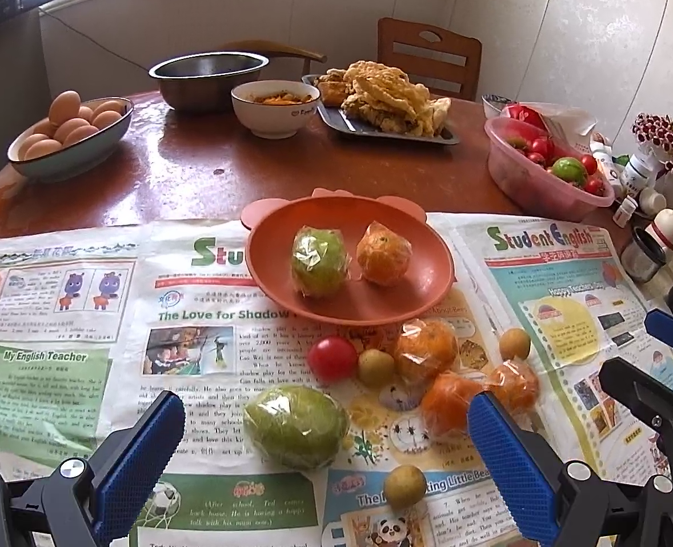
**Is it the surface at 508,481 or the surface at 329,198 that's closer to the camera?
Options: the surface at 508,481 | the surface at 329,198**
the surface at 508,481

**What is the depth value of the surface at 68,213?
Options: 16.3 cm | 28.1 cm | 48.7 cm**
28.1 cm

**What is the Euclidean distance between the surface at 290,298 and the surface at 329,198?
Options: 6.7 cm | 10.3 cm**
10.3 cm

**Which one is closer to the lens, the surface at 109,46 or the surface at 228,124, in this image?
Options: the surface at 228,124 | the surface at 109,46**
the surface at 228,124

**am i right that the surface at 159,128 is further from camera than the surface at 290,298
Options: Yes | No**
Yes

